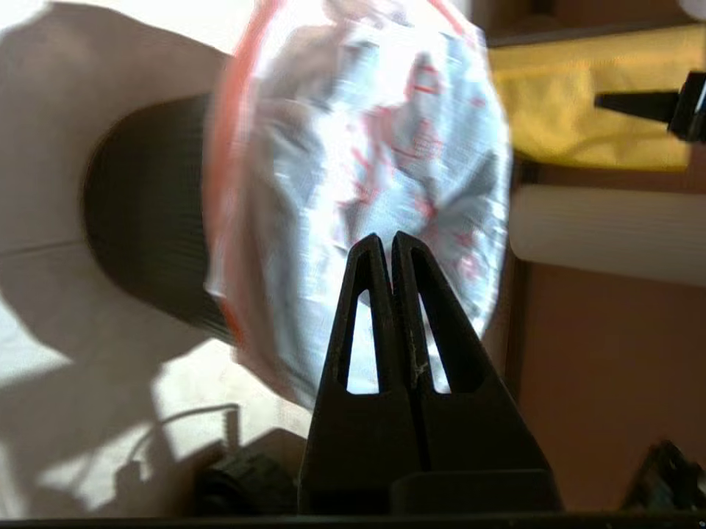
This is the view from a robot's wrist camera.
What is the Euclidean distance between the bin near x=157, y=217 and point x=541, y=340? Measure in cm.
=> 103.2 centimetres
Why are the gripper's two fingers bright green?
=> The gripper's fingers are black, not bright green.
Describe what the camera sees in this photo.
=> A dark, ribbed bin stands on a pale floor, with a whitish plastic bag with red markings at its opening. A black gripper reaches in from the bottom of the view, and a yellow item and a pale cylinder are next to a brown surface on the right. Strong light casts shadows across the floor.
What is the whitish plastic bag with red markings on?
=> The dark ribbed bin
